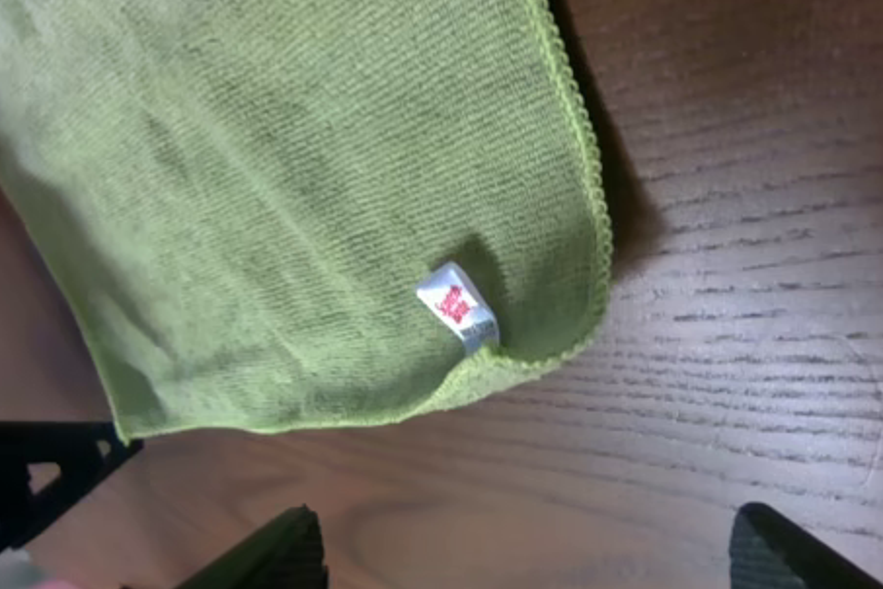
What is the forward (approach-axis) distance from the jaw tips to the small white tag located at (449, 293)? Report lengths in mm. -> 80 millimetres.
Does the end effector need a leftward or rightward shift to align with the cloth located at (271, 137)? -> Left.
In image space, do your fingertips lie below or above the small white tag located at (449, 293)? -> Below.
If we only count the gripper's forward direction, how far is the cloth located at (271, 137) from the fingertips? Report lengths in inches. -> 4.6 inches.
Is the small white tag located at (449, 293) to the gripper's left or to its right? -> Left.
